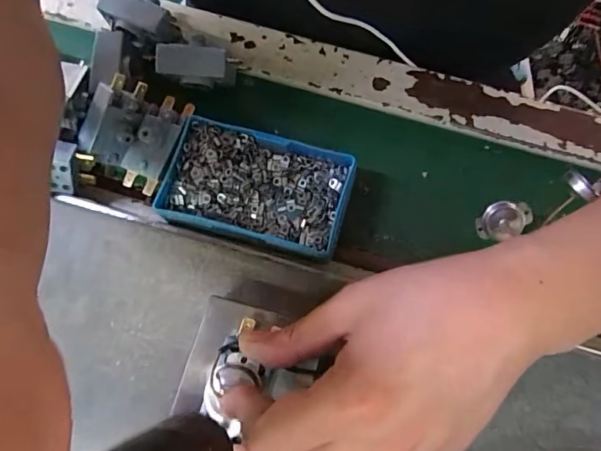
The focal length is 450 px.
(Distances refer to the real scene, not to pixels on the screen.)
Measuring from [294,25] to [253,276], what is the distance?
0.195 meters

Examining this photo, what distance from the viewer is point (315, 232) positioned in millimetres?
291

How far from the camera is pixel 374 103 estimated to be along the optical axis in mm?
318

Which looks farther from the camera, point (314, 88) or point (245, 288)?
point (314, 88)

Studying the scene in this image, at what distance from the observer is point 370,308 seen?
0.183m

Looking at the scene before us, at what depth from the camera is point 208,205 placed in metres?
0.300

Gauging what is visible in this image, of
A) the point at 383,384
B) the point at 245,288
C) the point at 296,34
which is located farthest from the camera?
the point at 296,34

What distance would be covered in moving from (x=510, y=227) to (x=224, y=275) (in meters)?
0.183

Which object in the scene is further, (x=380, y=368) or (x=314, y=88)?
(x=314, y=88)

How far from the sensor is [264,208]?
1.004 feet

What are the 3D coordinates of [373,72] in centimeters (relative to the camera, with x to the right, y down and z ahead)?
(5.3, -11.0, 32.1)

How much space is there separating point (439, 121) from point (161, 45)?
0.195 m

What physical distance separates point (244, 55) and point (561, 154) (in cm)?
23.6

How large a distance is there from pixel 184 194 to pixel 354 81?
0.464ft

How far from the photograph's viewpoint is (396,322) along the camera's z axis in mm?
172

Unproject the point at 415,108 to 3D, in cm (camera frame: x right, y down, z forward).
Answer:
(8.2, -8.3, 31.2)

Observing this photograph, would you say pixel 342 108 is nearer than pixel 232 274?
No

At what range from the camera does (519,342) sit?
16.5 cm

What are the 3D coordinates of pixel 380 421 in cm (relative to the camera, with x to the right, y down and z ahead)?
(2.9, 7.1, 15.8)

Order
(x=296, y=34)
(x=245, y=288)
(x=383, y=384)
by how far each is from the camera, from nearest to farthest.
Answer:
(x=383, y=384) → (x=245, y=288) → (x=296, y=34)

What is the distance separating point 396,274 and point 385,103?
169 mm

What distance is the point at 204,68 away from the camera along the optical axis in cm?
31.3

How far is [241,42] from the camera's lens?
338 millimetres
